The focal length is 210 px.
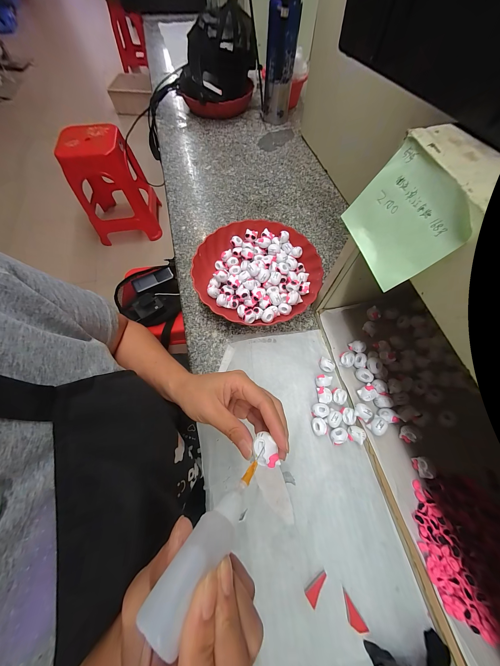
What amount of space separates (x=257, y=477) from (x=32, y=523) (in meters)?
0.241

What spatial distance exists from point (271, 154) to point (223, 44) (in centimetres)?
41.9

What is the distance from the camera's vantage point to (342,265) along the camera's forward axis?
0.295 m

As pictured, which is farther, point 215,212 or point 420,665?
point 215,212

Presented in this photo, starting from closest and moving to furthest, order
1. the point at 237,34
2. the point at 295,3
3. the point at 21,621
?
the point at 21,621
the point at 295,3
the point at 237,34

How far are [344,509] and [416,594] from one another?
0.111m

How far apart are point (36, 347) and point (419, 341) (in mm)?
503

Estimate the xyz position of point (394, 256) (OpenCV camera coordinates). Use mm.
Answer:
(124, -65, 183)

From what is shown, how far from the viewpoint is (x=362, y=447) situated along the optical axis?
323 millimetres

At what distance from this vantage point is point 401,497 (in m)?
0.291

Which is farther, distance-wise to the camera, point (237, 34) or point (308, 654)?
point (237, 34)

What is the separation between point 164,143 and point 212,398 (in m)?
0.838

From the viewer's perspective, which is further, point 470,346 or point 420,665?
point 420,665

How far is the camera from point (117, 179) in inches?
48.70

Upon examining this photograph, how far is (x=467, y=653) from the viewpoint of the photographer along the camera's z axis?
22.8 cm

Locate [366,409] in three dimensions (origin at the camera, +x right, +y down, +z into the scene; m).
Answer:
(0.171, 0.113, 0.313)

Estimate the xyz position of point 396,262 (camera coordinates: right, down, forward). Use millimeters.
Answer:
(125, -60, 182)

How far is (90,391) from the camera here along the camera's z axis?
185 mm

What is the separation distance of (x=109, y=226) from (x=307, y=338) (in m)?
1.636

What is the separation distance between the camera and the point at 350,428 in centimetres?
32.6

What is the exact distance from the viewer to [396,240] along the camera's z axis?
0.182 m

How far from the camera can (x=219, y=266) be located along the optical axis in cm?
44.1

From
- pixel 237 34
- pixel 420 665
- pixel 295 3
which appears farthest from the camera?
pixel 237 34
